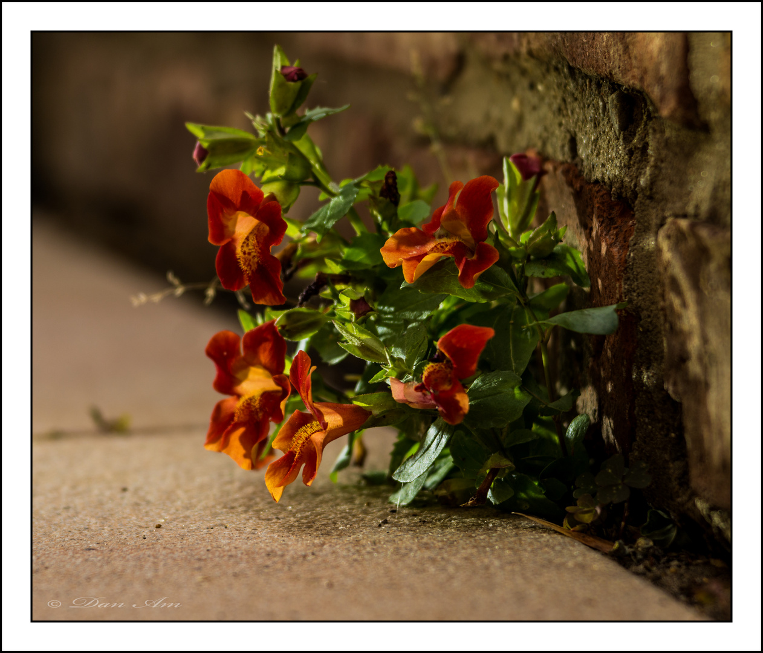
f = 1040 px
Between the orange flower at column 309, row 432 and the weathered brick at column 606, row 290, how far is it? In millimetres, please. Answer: 87
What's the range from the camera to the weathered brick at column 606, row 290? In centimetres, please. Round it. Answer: 28
